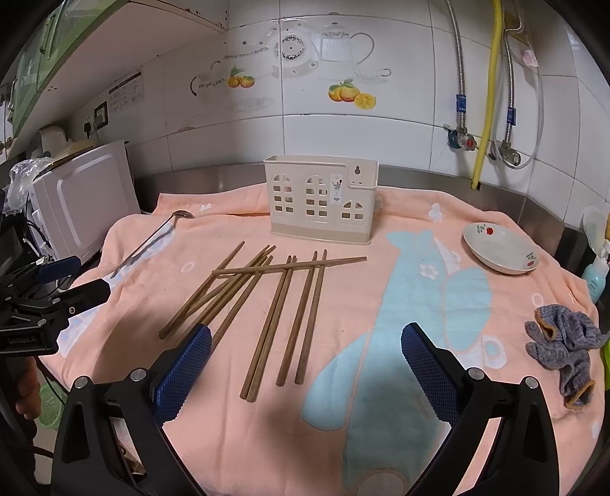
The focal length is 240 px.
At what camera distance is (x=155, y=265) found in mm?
368

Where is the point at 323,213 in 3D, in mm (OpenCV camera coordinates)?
(33, -78, 396)

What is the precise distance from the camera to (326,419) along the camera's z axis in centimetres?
17.3

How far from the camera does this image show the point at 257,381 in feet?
0.677

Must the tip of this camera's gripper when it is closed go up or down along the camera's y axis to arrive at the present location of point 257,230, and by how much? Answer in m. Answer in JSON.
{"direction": "up", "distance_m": 0.094}

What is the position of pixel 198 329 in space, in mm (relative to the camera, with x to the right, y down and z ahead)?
(-47, 31, 94)

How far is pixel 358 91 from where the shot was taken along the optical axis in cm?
38.4

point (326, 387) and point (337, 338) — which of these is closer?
point (326, 387)

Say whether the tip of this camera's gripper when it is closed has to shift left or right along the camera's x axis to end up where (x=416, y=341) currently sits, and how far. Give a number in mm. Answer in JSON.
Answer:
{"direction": "right", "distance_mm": 48}

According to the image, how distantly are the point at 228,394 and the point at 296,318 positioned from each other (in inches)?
4.73

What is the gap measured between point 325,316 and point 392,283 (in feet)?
0.380

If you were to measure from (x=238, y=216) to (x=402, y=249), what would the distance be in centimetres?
35.6

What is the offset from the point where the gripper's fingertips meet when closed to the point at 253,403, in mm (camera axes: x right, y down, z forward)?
(-49, 98, 58)

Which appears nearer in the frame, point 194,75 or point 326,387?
point 326,387

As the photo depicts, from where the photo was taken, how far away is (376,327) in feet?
0.850

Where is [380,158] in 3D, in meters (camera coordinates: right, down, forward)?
(0.165, -0.220, 0.460)

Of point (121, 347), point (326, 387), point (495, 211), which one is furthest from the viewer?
point (495, 211)

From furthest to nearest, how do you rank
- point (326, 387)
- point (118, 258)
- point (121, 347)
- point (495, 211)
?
point (495, 211), point (118, 258), point (121, 347), point (326, 387)

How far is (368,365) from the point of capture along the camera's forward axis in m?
0.219

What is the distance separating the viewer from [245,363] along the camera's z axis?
225 mm

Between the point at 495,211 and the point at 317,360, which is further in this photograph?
the point at 495,211

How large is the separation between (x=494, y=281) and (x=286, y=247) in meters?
0.374

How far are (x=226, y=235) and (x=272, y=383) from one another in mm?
318

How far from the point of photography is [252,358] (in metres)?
0.229

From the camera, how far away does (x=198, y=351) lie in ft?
0.295

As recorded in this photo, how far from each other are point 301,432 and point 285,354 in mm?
88

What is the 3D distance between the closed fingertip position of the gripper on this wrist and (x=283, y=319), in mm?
153
